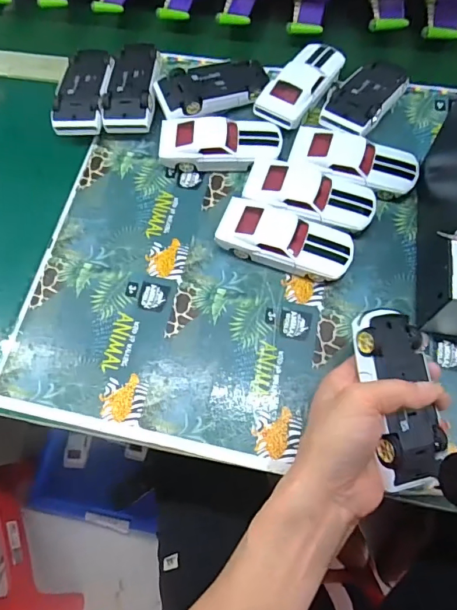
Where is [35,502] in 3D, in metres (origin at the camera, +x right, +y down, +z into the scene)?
(-0.414, 0.423, 0.944)

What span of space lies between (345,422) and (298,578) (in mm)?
107

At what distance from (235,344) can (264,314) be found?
4.1 cm

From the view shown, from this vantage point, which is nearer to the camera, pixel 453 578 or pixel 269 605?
pixel 269 605

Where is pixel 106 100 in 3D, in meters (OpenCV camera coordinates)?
(-0.134, -0.224, 0.483)

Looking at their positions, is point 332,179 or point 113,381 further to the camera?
point 332,179

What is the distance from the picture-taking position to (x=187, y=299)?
1.417 ft

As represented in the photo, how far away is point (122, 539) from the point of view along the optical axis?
0.983m

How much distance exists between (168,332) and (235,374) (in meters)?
0.076

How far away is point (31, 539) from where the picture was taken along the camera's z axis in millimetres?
967

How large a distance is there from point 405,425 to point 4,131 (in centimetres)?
53.2

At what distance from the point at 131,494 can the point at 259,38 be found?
96.1 cm

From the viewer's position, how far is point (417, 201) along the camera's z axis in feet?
1.490

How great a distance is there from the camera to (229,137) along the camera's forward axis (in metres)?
0.470

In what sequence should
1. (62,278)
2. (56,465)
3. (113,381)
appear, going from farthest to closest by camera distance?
1. (56,465)
2. (62,278)
3. (113,381)

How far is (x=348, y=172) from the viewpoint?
0.449m

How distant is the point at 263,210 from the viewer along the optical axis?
424mm

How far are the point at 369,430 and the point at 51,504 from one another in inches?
35.17

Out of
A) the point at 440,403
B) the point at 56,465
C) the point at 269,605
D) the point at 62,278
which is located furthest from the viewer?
the point at 56,465

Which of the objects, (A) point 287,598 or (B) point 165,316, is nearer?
(A) point 287,598

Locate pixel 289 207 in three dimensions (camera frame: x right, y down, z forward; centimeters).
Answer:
(6.0, -9.6, 43.2)

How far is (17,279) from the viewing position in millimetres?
447

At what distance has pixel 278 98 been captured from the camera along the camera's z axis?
485 mm
